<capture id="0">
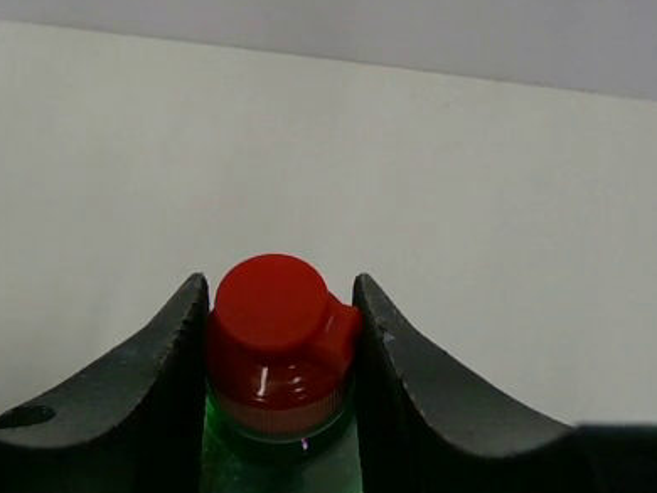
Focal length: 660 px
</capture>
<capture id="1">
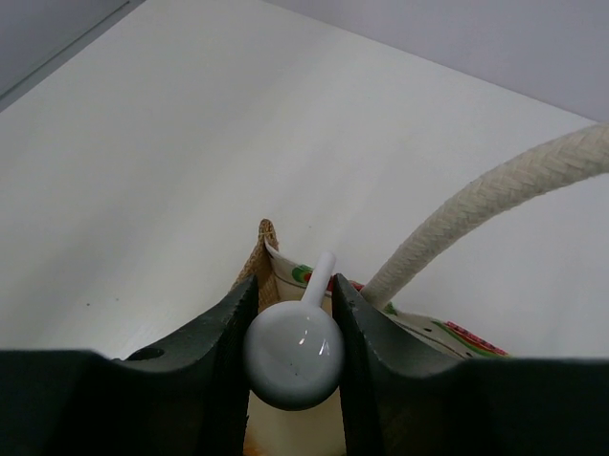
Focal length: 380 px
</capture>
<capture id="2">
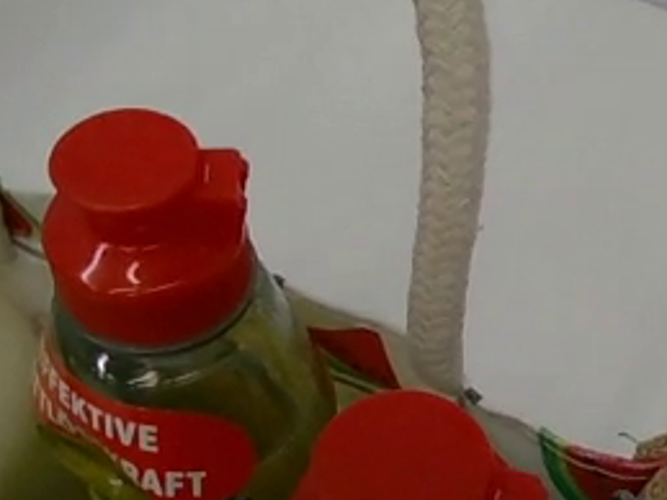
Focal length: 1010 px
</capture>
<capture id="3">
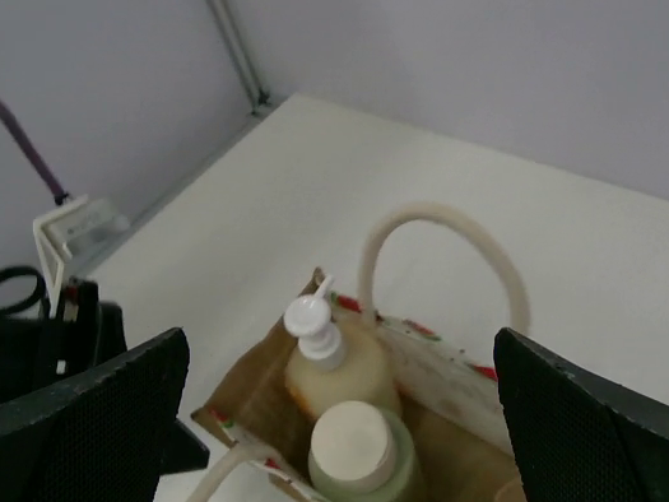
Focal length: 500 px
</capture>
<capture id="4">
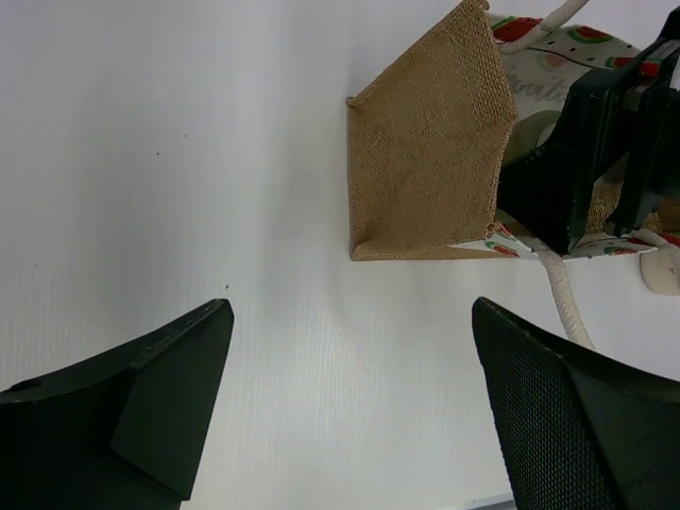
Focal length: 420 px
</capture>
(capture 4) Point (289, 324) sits thirty-three centimetres from the camera.
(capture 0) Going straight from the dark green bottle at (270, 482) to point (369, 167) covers thirty-two centimetres.
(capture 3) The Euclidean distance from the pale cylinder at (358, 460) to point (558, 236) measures thirty-seven centimetres.
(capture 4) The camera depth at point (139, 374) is nine centimetres.
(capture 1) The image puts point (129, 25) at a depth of forty-nine centimetres.
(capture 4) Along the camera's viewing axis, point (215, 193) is thirty-one centimetres out.
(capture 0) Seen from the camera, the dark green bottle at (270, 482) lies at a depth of fourteen centimetres.
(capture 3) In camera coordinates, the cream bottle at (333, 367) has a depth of thirty-five centimetres.
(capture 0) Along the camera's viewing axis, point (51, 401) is eight centimetres out.
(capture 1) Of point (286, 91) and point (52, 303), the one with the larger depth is point (286, 91).
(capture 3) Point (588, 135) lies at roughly fifty-four centimetres from the camera.
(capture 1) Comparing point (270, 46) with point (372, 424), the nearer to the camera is point (372, 424).
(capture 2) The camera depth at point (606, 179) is forty-three centimetres.
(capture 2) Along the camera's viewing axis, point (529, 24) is fifty centimetres out.
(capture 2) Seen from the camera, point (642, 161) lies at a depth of forty-three centimetres.
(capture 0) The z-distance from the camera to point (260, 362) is twelve centimetres.
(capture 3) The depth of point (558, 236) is fifty-four centimetres.
